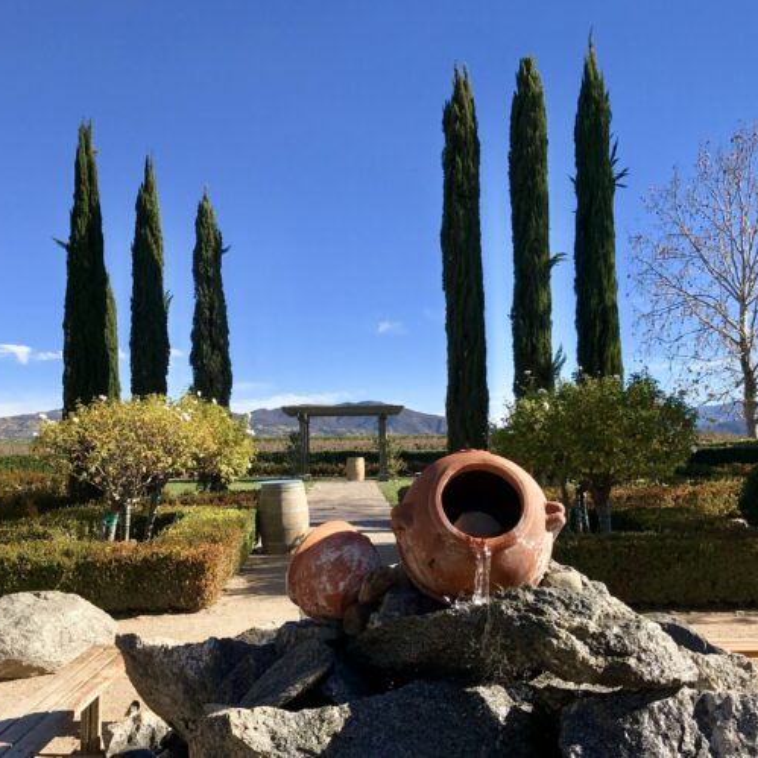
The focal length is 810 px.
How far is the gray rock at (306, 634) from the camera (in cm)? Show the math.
Edge pixels: (274, 639), (339, 628)
Actual size ~ 31.7 cm
Apparent size = sqrt((339 - 274)**2 + (639 - 628)**2) = 66 px
Distance = focal length * actual size / apparent size = 810 * 31.7 / 66 = 389.0 cm
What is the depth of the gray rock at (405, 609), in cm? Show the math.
Edge pixels: (370, 617), (443, 606)
Actual size ~ 32.1 cm
Apparent size = sqrt((443 - 370)**2 + (617 - 606)**2) = 74 px
Distance = focal length * actual size / apparent size = 810 * 32.1 / 74 = 351.4 cm
